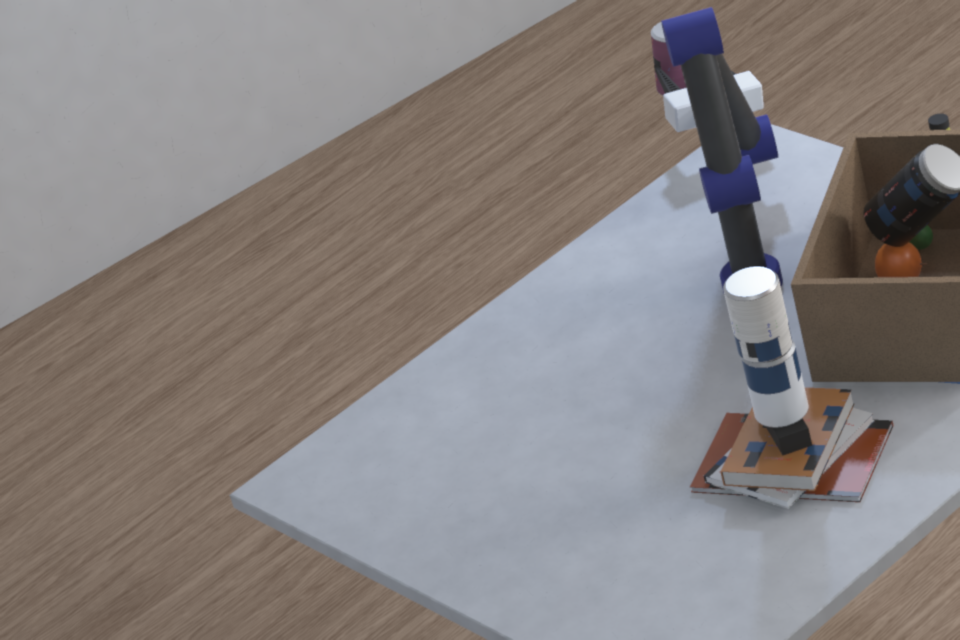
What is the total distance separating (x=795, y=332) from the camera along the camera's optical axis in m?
4.608

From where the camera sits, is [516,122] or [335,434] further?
[516,122]

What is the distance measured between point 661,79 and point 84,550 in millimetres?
1700

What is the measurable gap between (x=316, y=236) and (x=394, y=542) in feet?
8.095

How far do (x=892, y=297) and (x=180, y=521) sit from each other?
2115 mm

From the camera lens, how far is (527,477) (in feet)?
14.682

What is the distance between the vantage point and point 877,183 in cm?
471.0

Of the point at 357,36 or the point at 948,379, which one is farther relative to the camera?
the point at 357,36

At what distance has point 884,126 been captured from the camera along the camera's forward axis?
21.841ft

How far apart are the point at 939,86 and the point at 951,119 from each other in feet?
0.459

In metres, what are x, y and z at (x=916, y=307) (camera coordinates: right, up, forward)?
(0.597, 0.017, 4.362)

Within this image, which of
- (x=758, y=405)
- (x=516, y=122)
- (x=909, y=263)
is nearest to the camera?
(x=758, y=405)

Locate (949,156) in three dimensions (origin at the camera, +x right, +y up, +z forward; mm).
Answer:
(664, 231, 4507)

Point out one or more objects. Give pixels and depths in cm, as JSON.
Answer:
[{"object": "can", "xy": [777, 390], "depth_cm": 425.7}]

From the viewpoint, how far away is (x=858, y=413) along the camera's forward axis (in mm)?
4377

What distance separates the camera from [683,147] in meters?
6.776

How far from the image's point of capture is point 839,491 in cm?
426.8

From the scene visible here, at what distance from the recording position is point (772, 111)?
681.1 cm
